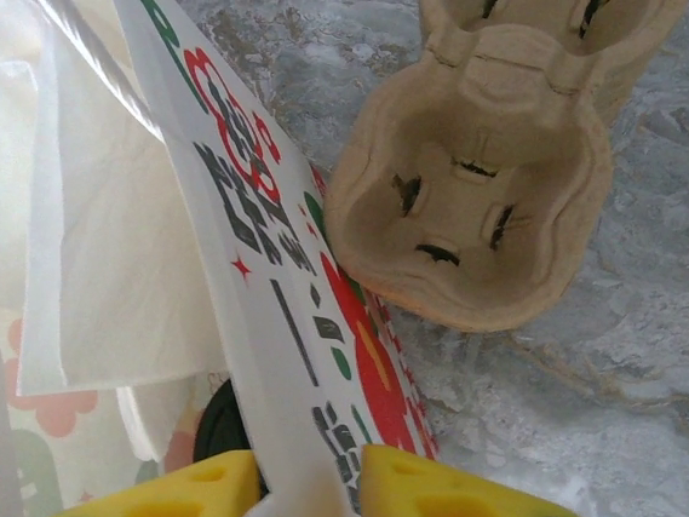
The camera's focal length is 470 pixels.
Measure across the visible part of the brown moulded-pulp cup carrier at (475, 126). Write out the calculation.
True size: about 10.2 cm
Edge pixels: (380, 87), (610, 182)
Size in the image = sqrt((610 - 380)^2 + (182 - 87)^2) = 249 px
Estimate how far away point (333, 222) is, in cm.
21.0
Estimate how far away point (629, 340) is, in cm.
28.1
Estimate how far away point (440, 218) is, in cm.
23.6
